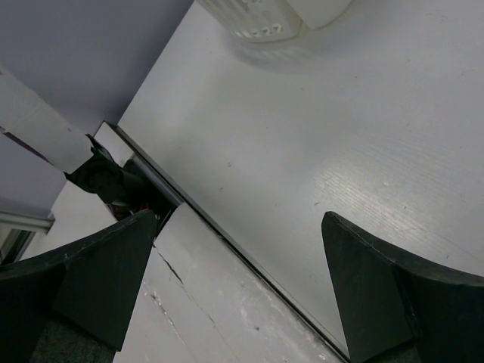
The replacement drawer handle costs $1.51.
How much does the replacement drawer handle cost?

The replacement drawer handle costs $1.51.

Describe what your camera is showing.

Two dark gripper fingers reach over a pale surface with a partly open drawer below its edge and white objects at the top.

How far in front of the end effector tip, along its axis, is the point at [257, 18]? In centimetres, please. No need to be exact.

around 38 centimeters

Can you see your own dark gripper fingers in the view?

Yes, two of them.

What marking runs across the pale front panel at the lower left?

A thin, dark crack or scratch

